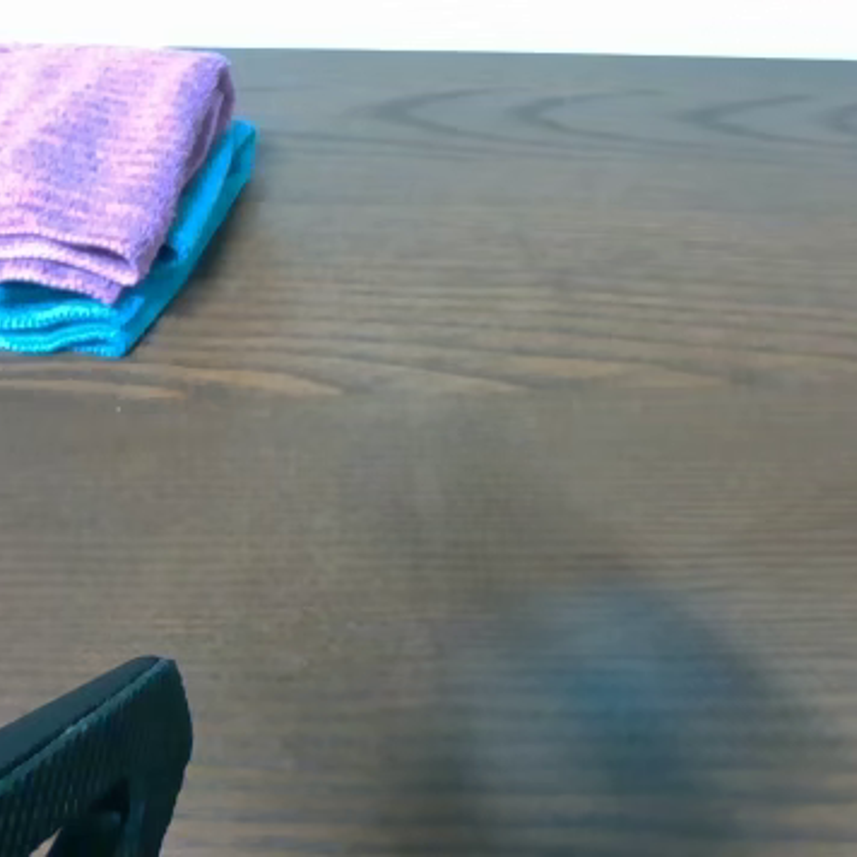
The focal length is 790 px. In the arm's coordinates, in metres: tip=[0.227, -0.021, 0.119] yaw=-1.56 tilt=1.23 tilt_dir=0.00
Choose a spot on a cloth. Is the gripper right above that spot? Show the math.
Cloth: at (22, 316)
Spot straight below the gripper: below the picture
Offset right in the picture ≈ -0.205 m
Offset up in the picture ≈ 0.206 m
Picture right, in the arm's axes = (cos(yaw), sin(yaw)) = (cos(-1.56), sin(-1.56)) = (0.011, -1.000)
Picture up, in the arm's axes = (-sin(yaw), cos(yaw)) = (1.000, 0.011)
Move = offset right · picture right + offset up · picture up = -0.205 · (0.011, -1.000) + 0.206 · (1.000, 0.011) = (0.204, 0.207) m
Goal = tip + move = (0.227, -0.021) + (0.204, 0.207) = (0.431, 0.186) m
Length of the move = √(0.204² + 0.207²) = 0.291 m
Lined up (within 0.02 m)? 0.291 ≥ 0.02, so no
